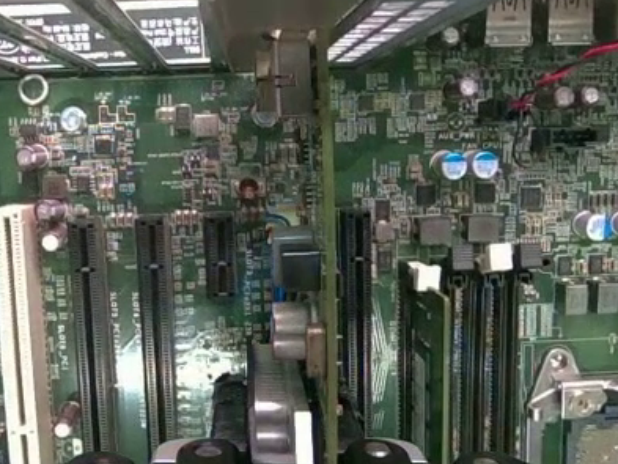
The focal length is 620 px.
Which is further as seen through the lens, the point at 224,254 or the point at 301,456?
the point at 224,254

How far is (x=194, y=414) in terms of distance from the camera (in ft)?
0.65

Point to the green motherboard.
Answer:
(153, 137)

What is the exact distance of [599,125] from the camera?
0.20 m

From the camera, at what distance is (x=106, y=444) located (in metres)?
0.19

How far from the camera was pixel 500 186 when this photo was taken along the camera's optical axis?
7.88 inches

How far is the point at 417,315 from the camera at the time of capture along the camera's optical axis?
190 millimetres

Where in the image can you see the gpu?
(324,200)

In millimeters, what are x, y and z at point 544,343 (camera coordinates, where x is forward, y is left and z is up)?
(210, -76, -36)

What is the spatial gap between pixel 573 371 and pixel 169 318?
0.13 meters

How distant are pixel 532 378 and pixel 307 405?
0.12 metres

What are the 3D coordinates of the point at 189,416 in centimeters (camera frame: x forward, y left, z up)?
(19.8, 3.9, -5.9)

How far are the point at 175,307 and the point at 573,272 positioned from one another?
0.417 feet

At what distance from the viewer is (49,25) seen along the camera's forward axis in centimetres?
11.2

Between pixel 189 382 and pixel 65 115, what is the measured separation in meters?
0.09

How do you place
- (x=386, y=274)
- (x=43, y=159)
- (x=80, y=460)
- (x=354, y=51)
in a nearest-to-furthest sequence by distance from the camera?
(x=80, y=460) → (x=354, y=51) → (x=43, y=159) → (x=386, y=274)

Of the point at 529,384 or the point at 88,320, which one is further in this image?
the point at 529,384

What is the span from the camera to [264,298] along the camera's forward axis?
19.6 cm

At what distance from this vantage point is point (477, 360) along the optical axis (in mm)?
205
